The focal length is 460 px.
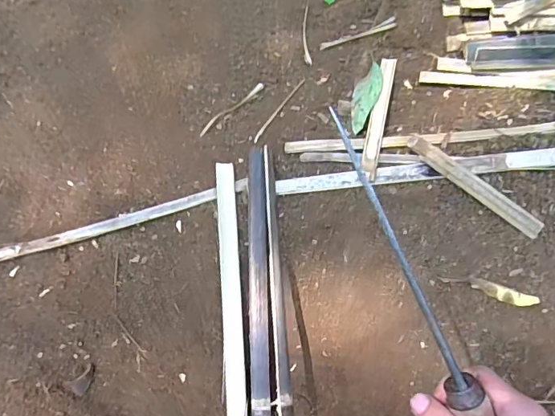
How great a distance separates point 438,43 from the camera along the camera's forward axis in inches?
33.59

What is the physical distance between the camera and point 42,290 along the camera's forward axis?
2.525 feet

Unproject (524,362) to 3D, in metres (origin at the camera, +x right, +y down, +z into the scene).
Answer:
(0.368, 0.232, 0.671)

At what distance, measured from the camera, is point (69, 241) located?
31.62 inches

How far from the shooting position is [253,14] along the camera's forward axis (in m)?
1.00

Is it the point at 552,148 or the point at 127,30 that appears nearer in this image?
the point at 552,148

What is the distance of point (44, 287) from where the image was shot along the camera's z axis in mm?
773

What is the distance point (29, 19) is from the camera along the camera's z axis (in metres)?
1.08

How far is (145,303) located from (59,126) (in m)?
0.41

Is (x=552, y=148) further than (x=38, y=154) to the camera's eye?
No

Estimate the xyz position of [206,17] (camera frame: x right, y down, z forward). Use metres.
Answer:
(-0.150, -0.397, 1.007)

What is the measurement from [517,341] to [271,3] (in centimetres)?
79.9

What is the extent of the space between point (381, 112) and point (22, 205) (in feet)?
2.19

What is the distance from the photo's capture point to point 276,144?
2.785ft

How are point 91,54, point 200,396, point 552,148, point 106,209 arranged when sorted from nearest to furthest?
1. point 200,396
2. point 552,148
3. point 106,209
4. point 91,54

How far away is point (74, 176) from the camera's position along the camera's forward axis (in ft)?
2.85

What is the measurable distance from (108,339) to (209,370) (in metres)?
0.17

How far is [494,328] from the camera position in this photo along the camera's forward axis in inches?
27.18

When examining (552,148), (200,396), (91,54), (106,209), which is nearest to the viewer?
(200,396)

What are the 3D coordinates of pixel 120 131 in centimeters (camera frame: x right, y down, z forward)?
(-30.1, -14.4, 89.7)

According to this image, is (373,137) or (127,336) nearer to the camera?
(127,336)

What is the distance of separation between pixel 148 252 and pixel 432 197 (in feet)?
1.59

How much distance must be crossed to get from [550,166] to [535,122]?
0.267 ft
